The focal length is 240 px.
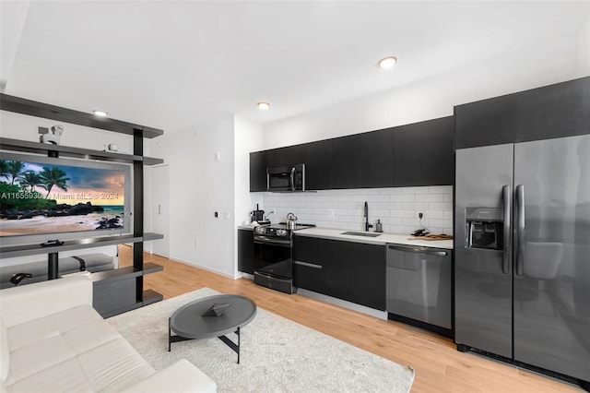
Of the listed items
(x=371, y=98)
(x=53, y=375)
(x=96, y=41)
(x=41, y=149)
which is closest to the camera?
(x=53, y=375)

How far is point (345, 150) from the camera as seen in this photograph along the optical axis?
3.30 meters

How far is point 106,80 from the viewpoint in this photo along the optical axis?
295 centimetres

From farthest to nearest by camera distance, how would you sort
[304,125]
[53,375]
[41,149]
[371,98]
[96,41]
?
[304,125] → [371,98] → [41,149] → [96,41] → [53,375]

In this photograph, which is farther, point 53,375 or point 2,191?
point 2,191

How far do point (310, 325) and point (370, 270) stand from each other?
0.90m

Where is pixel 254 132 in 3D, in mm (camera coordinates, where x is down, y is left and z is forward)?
(-1208, 756, 4562)

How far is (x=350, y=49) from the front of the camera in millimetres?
2352

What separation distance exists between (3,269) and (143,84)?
290 centimetres

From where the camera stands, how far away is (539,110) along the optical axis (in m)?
1.90

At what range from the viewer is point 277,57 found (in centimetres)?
248

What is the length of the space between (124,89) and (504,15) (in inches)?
162

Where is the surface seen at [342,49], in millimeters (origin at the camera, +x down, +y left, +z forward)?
(-1429, -461, 2352)

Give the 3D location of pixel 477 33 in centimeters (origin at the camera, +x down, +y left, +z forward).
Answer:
(-145, -162, 215)

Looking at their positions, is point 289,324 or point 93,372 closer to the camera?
point 93,372

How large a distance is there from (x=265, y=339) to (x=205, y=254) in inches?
110

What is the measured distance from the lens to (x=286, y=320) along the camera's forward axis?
2.68m

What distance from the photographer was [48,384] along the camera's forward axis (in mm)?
1212

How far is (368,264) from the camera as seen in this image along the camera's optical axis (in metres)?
2.80

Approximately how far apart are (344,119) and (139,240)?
10.7 ft

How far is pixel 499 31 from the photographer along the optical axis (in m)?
2.14

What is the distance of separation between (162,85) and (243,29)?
1628mm
